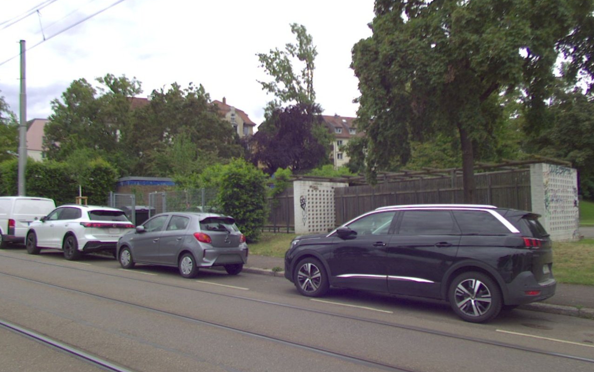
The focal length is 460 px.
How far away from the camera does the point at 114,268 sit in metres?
12.3

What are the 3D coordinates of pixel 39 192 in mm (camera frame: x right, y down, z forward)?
(-14204, 328, 25184)

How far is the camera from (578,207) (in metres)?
17.4

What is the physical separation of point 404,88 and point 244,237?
5010 mm

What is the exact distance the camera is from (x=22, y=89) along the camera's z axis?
83.0ft

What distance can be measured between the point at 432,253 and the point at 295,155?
174 feet

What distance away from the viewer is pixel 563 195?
16271 millimetres

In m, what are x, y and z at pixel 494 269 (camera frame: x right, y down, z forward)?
(2.78, 1.15, 6.60)

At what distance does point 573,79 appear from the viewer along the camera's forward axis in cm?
1203

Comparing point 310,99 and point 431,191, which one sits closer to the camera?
point 431,191

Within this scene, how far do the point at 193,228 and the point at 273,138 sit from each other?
51.7 m

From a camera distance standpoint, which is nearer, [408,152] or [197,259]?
[197,259]

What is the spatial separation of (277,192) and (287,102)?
49694 millimetres

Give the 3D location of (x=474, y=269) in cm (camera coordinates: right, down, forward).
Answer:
(255, 117, 672)

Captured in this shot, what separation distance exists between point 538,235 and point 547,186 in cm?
989

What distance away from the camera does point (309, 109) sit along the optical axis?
62.9 meters

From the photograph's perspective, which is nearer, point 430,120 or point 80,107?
point 430,120

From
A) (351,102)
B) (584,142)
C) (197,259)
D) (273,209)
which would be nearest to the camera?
(197,259)

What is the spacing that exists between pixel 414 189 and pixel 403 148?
612cm

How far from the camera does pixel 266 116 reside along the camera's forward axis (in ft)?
255

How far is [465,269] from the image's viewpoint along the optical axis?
268 inches

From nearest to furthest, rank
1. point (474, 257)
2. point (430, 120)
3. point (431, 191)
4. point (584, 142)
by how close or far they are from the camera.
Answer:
1. point (474, 257)
2. point (430, 120)
3. point (431, 191)
4. point (584, 142)

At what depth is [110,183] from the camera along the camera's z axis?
2787 centimetres
